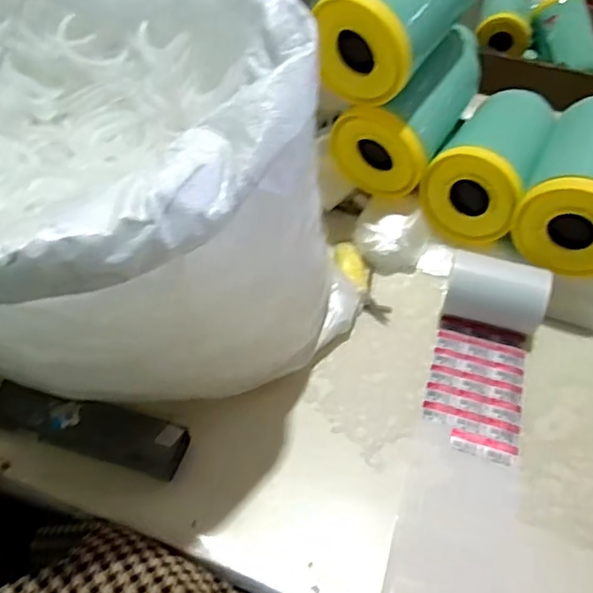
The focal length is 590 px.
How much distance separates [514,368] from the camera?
0.671 metres

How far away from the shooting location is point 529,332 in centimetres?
68.5

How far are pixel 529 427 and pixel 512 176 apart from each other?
0.966 feet

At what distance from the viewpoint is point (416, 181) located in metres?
0.766

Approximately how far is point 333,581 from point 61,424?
0.294 meters

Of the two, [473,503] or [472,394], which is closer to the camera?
[473,503]

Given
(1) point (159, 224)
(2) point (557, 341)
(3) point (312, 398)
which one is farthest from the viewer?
(2) point (557, 341)

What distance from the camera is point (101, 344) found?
1.449 feet

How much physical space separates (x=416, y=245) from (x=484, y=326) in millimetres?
151

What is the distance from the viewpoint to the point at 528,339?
70.6 cm

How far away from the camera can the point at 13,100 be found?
532 mm

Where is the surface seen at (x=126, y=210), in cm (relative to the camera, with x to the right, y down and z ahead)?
(-9.7, -4.9, 34.9)

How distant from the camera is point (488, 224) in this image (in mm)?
758

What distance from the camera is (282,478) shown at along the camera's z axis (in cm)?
57.0

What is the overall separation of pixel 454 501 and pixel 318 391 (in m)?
0.179

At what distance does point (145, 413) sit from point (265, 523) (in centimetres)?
16.1

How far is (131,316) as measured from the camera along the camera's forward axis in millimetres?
411

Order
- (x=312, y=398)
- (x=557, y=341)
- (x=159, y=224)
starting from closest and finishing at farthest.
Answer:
(x=159, y=224) → (x=312, y=398) → (x=557, y=341)

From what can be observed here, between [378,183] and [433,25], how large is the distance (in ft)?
0.656

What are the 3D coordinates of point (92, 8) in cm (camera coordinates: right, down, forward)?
(-18.8, -26.6, 57.0)

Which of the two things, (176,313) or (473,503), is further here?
(473,503)

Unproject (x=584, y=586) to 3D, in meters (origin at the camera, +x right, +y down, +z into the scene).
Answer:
(0.255, 0.257, 0.506)
